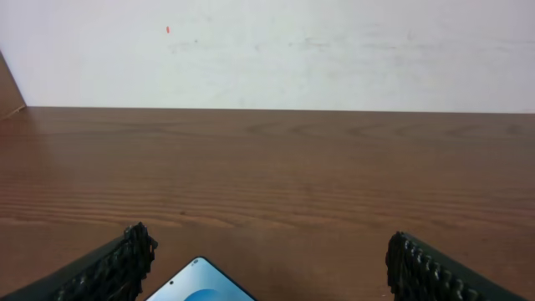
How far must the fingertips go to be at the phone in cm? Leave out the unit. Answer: 19
